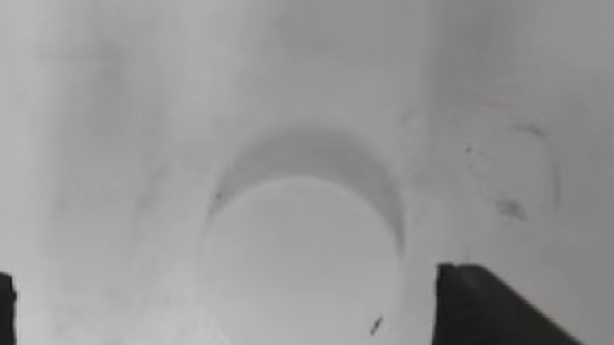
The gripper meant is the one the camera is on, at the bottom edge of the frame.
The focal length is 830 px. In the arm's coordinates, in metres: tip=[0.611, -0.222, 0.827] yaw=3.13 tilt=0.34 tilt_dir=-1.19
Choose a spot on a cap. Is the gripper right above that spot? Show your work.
Cap: pixel (301, 272)
Where the gripper would land: (250, 262)
Error right in the image ≈ 0.010 m
Error up in the image ≈ -0.002 m
Image right, in the arm's axes = (cos(yaw), sin(yaw)) = (cos(3.13), sin(3.13)) = (-1.000, 0.012)
Image up, in the arm's axes = (-sin(yaw), cos(yaw)) = (-0.012, -1.000)
Move = error right × image right + error up × image up = 0.010 × (-1.000, 0.012) + (-0.002) × (-0.012, -1.000) = (-0.010, 0.002) m
Goal = tip + move = (0.611, -0.222) + (-0.010, 0.002) = (0.601, -0.220) m
Distance to move = √((-0.010)² + 0.002²) = 0.010 m
Lined up (within 0.02 m)? 0.010 < 0.02, so yes
